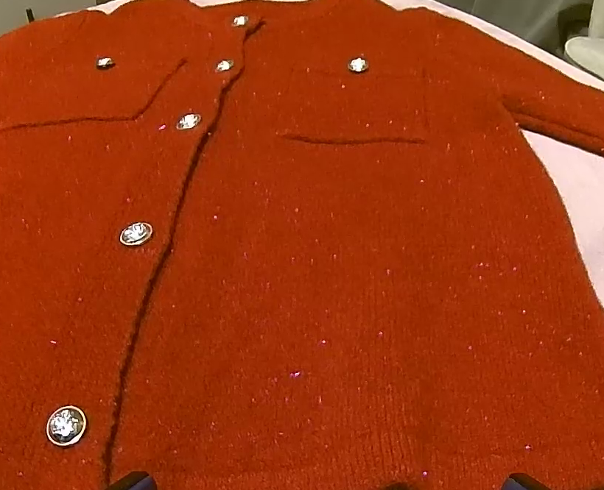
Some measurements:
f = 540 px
(1) how far between pixel [385, 317] and the red cardigan @ [202, 263]
Use inches. A rough figure will do. Just the number.
Solution: 4
(2) Tell me which of pixel [382, 232] and pixel [385, 317] is more distant from the lens.
Solution: pixel [382, 232]
(3) Give me the depth of the red cardigan @ [202, 263]. Use inches. A rough figure will do. Just the number.
Solution: 11
